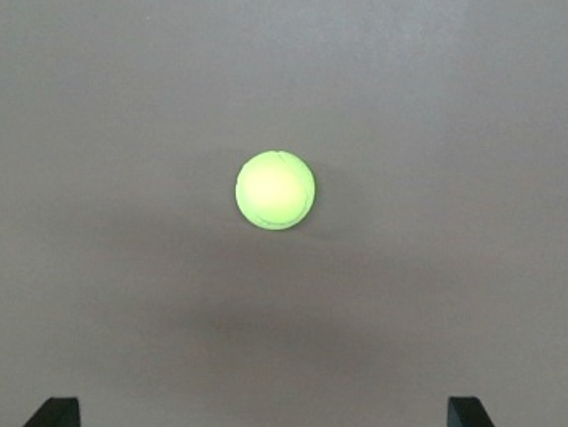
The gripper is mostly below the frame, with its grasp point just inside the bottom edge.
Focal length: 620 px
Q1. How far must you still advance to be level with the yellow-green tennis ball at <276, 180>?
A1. About 34.0 cm.

